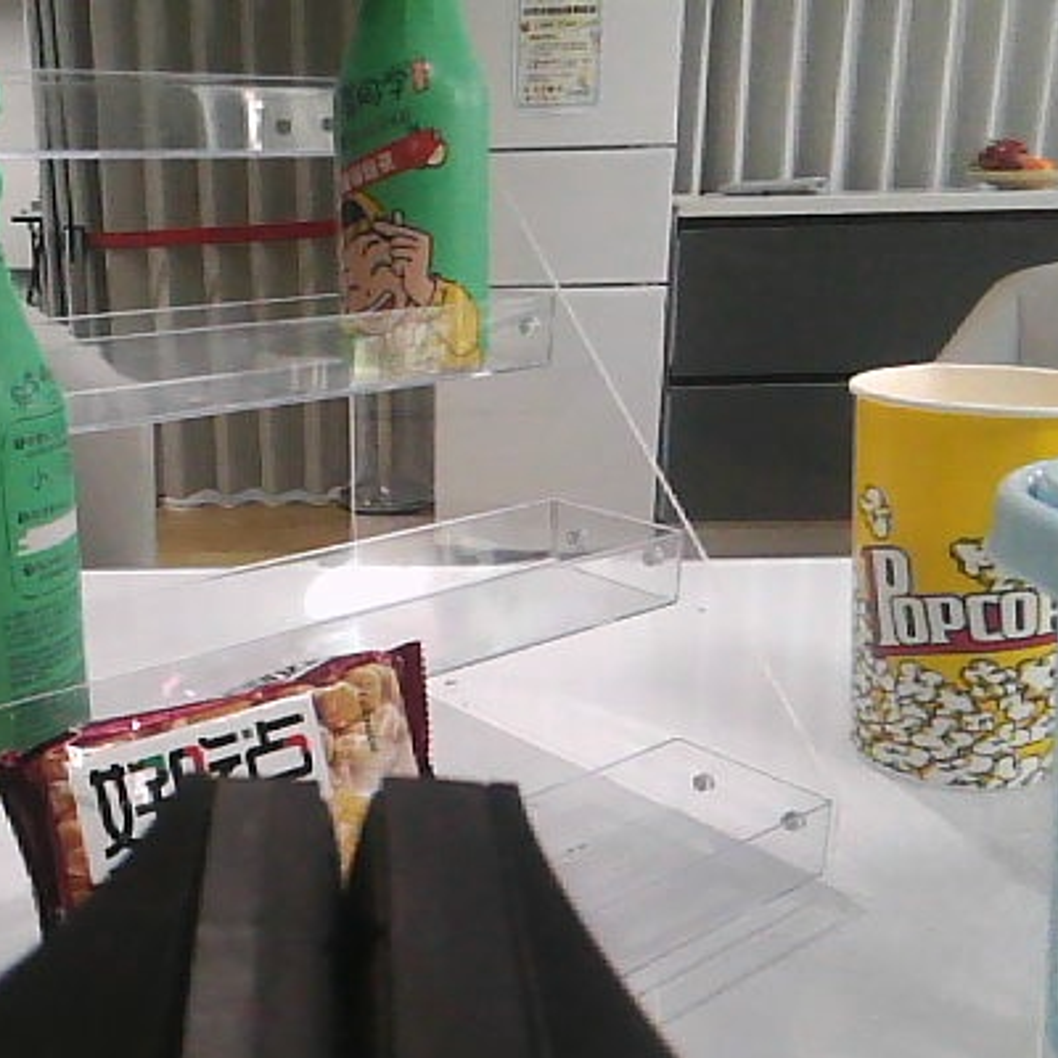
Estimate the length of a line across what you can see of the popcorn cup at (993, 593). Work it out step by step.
Actual size: about 19.6 cm
Opposite edges: (986, 787), (1002, 367)
Apparent size = sqrt((1002 - 986)^2 + (787 - 367)^2) = 420 px
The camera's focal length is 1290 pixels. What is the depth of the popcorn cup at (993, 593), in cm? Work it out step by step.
Depth = focal length * actual size / apparent size = 1290 * 19.6 / 420 = 60.2 cm
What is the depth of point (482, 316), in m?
0.549
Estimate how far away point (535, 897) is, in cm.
9.4
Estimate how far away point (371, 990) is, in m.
0.083
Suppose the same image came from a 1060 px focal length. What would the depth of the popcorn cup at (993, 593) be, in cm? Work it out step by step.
Depth = focal length * actual size / apparent size = 1060 * 19.6 / 420 = 49.5 cm
